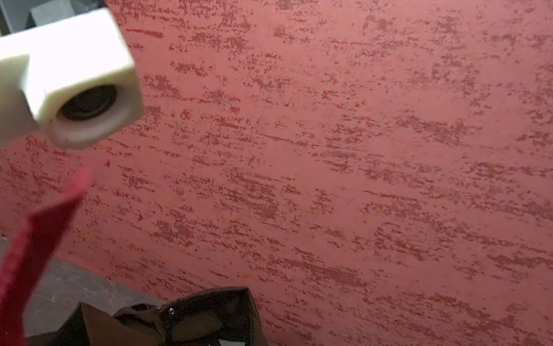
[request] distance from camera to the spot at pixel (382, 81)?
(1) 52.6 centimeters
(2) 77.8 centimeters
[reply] 1
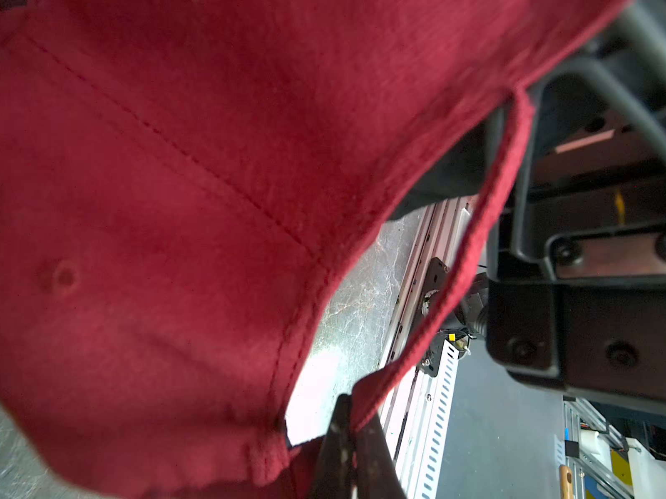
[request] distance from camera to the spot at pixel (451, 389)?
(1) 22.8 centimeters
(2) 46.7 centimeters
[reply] 2
